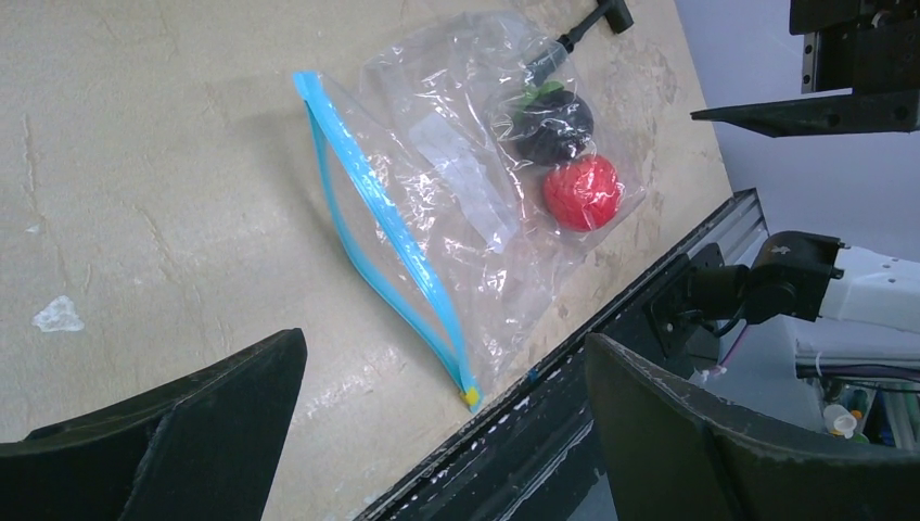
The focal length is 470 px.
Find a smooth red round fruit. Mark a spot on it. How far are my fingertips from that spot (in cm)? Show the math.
Where the fingertips would meet: pixel (442, 340), depth ≈ 14.8 cm
Smooth red round fruit: pixel (583, 190), depth ≈ 39.4 cm
Ahead = object depth - fingertip depth = 39.4 - 14.8 = 24.6 cm
Right of the fingertips ≈ 10.6 cm
Down from the fingertips ≈ -8.5 cm
Total distance = √(ahead² + right² + down²) = √(24.6² + 10.6² + (-8.5)²) = 28.1 cm
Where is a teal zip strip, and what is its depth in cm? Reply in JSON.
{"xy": [330, 132], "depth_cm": 25.4}
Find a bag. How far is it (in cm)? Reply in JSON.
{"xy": [481, 176], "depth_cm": 38.7}
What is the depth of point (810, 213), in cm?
71.1
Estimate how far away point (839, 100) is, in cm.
28.4
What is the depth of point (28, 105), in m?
0.217
